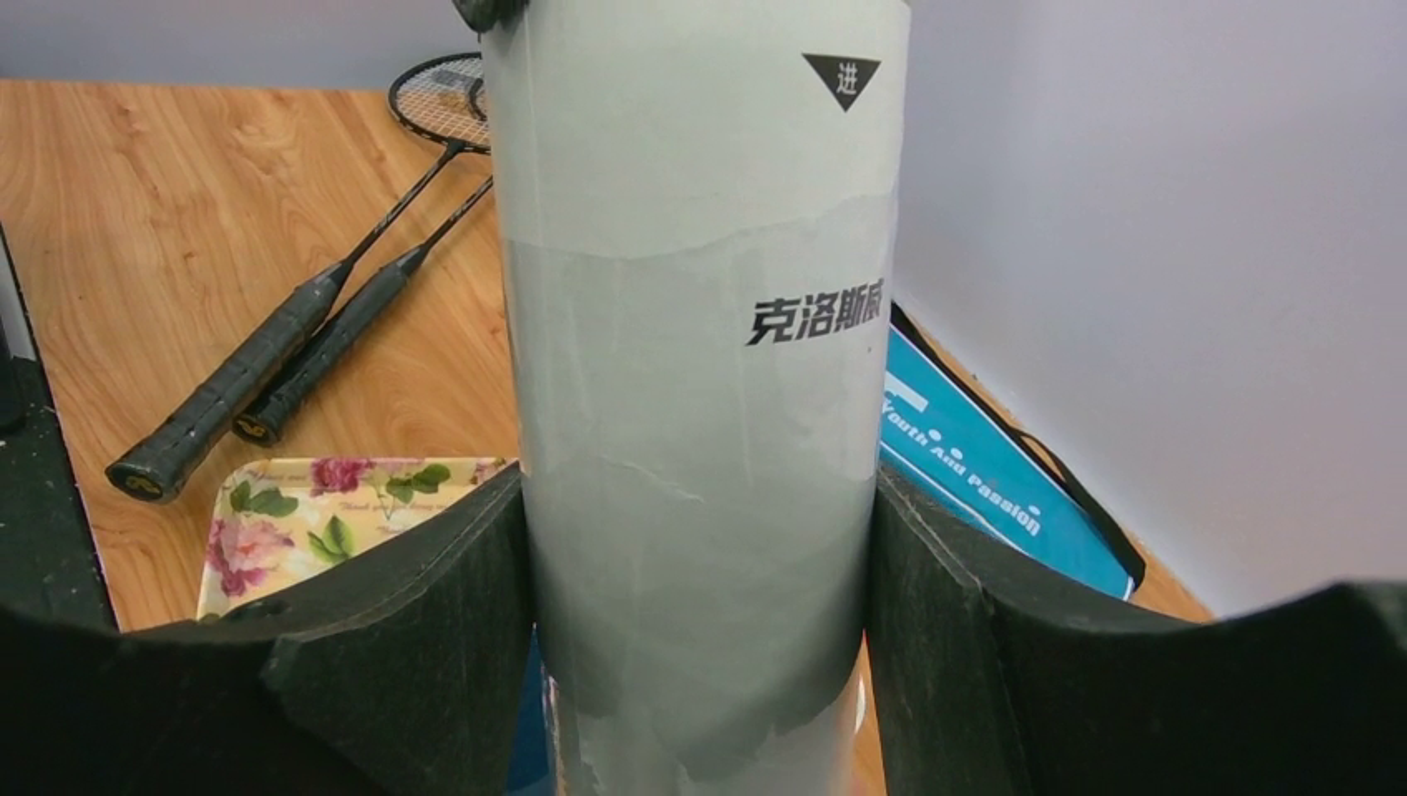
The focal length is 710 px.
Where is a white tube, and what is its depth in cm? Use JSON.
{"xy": [701, 116], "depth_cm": 8.0}
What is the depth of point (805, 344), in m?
0.09
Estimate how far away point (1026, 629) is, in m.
0.07
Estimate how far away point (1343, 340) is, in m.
0.54
